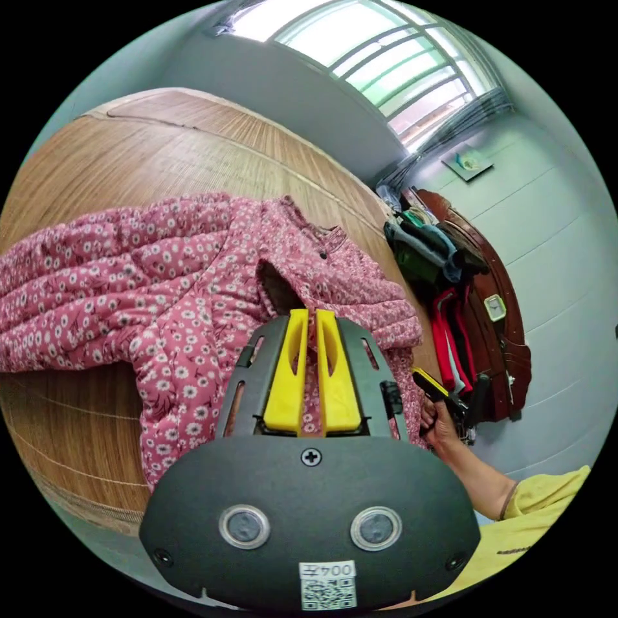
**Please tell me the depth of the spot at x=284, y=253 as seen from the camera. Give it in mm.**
Approximately 308 millimeters.

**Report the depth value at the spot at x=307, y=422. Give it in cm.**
Approximately 19.7 centimeters.

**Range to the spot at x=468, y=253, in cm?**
Approximately 78.5 centimeters.

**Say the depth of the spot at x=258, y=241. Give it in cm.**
Approximately 28.3 centimeters.

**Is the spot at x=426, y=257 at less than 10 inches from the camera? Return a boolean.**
False

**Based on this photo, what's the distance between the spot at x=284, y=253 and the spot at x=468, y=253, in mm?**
Approximately 1096 millimeters.

